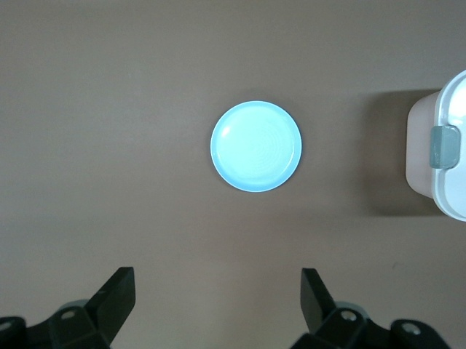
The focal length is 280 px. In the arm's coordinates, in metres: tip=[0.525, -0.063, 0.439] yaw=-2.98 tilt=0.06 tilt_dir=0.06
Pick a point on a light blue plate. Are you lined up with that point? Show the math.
Light blue plate: pixel (255, 146)
Going straight down, the gripper lands at: (243, 190)
Gap right in the image ~ 0.026 m
Gap up in the image ~ 0.092 m
Image right, in the arm's axes = (cos(yaw), sin(yaw)) = (cos(-2.98), sin(-2.98)) = (-0.987, -0.161)
Image up, in the arm's axes = (-sin(yaw), cos(yaw)) = (0.161, -0.987)
Move = gap right * image right + gap up * image up = 0.026 * (-0.987, -0.161) + 0.092 * (0.161, -0.987) = (-0.011, -0.095) m
New position = tip + move = (0.525, -0.063) + (-0.011, -0.095) = (0.514, -0.158) m
Length of the move = sqrt((-0.011)**2 + (-0.095)**2) = 0.096 m
Lined up (within 0.02 m)? 0.096 >= 0.02, so no
